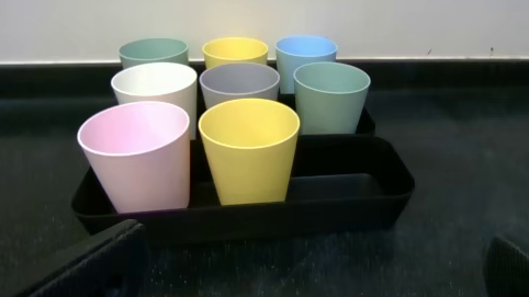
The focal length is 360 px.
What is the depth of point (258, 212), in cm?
26.5
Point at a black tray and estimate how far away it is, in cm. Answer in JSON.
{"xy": [352, 183], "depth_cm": 34.4}
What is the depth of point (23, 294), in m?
0.07
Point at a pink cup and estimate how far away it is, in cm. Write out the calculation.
Position in the image: (133, 138)
Endpoints: (131, 103), (140, 210)
Apparent size = sqrt((140 - 131)^2 + (210 - 103)^2) = 107 px
Actual size ≈ 8.4 cm
Depth = focal length * actual size / apparent size = 360 * 8.4 / 107 = 28.3 cm
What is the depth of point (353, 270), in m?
0.26
